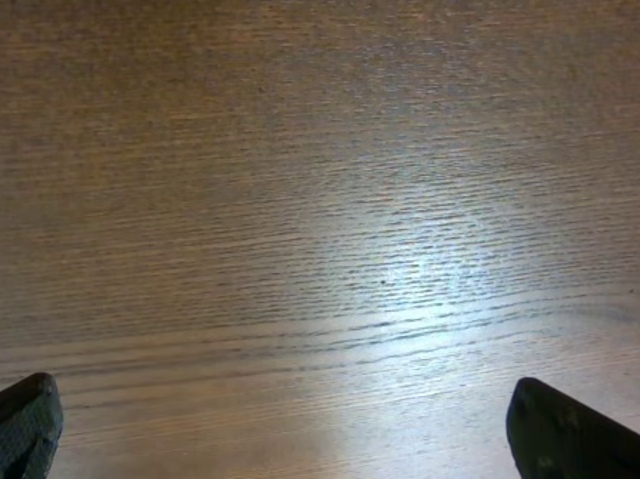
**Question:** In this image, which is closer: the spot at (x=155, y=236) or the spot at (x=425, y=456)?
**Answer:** spot at (x=155, y=236)

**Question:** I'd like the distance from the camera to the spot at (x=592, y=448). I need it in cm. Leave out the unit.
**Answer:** 7

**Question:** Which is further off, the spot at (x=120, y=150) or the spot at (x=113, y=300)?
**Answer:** spot at (x=113, y=300)

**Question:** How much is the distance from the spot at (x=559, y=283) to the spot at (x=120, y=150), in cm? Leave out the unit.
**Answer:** 19

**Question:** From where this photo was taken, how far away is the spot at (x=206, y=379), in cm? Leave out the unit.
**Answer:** 20

